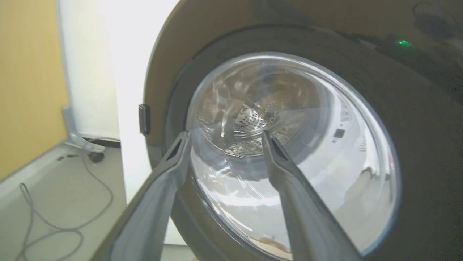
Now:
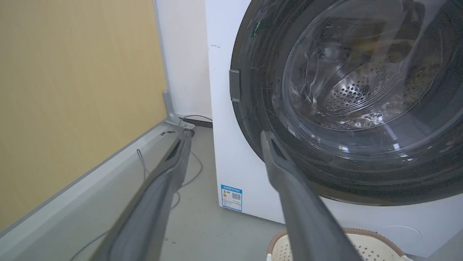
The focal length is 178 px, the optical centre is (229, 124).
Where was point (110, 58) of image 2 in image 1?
out of view
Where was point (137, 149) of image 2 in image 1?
[21, 183]
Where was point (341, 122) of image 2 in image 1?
[244, 150]
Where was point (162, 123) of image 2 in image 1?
[60, 145]
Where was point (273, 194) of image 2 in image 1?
hidden
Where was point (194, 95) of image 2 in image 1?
[104, 113]
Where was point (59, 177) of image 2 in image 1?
out of view
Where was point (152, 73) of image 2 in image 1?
[47, 86]
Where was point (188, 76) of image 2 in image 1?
[98, 91]
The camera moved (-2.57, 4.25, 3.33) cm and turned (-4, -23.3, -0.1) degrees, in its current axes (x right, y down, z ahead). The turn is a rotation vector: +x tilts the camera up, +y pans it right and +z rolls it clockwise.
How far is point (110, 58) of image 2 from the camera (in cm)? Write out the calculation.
Same point in image 1: out of view, so can't triangulate
Depth ≈ 70.3 cm
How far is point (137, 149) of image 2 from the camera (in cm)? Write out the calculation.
Same point in image 1: (21, 183)
Lens distortion: too large to triangulate
Depth ≈ 94.0 cm
